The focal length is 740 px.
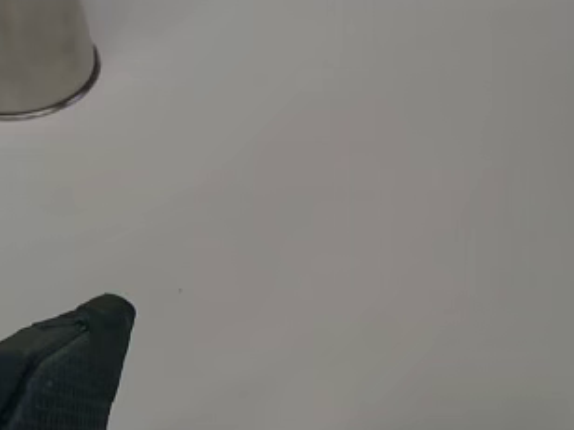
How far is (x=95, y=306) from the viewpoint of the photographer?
0.10 meters

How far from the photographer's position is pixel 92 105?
0.27 m

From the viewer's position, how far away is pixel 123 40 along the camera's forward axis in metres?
0.30

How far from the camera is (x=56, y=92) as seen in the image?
269 millimetres

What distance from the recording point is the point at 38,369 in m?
0.07

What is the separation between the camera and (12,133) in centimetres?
26.1

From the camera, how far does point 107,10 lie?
31.1cm

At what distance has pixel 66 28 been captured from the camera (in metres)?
0.26

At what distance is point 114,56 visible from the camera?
11.48 inches

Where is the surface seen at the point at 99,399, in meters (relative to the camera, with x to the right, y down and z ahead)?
(-0.023, 0.023, 0.090)
